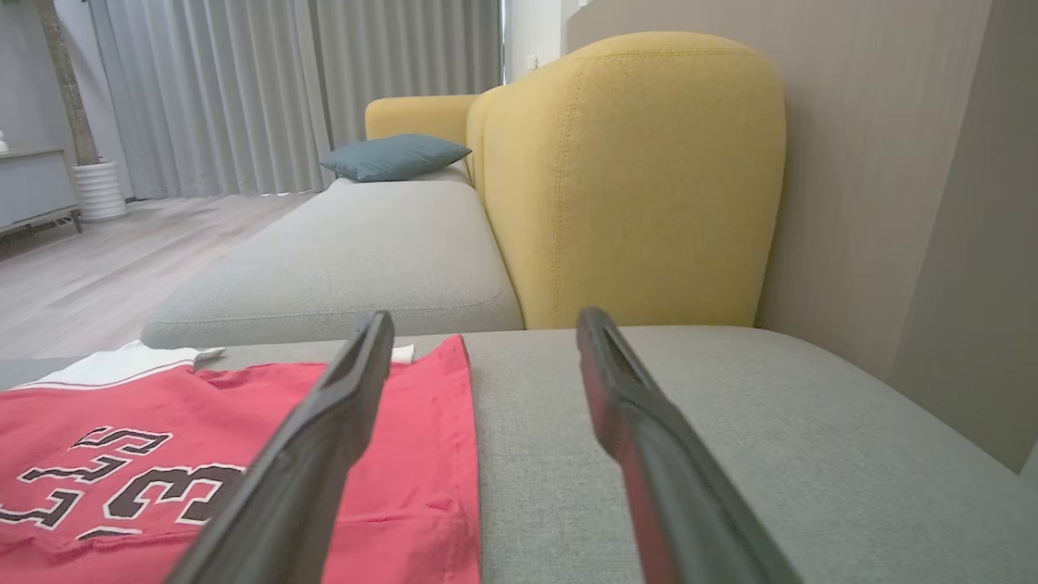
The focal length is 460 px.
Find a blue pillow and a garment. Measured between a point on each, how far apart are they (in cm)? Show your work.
Blue pillow: pixel (393, 158), depth ≈ 169.2 cm
Garment: pixel (59, 480), depth ≈ 27.0 cm
Gap in the image plane ≈ 59.9 cm
Depth gap = 169.2 − 27.0 = 142.2 cm
Distance = √(gap in the image plane² + depth gap²) = √(59.9² + 142.2²) = 154.3 cm
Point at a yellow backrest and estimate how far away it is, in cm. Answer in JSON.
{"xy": [628, 140], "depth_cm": 51.8}
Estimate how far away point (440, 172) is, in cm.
188.0
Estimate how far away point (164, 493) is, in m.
0.264
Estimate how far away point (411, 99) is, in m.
2.788
